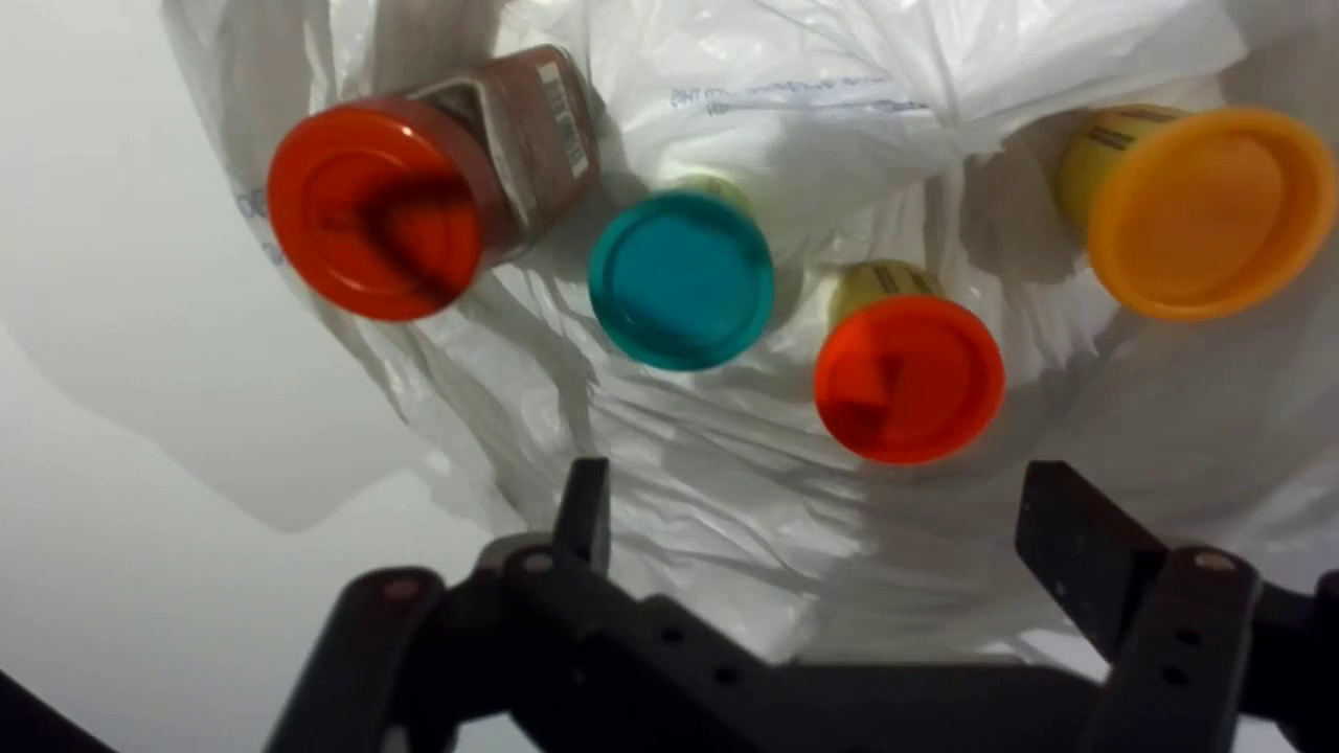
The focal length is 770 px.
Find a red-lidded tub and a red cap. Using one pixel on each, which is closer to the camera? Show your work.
Red-lidded tub: pixel (909, 379), depth ≈ 20.3 cm
Red cap: pixel (377, 208), depth ≈ 14.5 cm
Depths: 14.5 < 20.3
Closer to the camera: red cap
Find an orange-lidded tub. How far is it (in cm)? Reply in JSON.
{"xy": [1208, 213], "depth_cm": 17.9}
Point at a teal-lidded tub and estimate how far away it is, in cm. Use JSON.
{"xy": [681, 281], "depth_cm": 20.2}
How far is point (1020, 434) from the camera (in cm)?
26.1
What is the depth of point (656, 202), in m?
0.192
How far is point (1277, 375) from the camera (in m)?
0.238
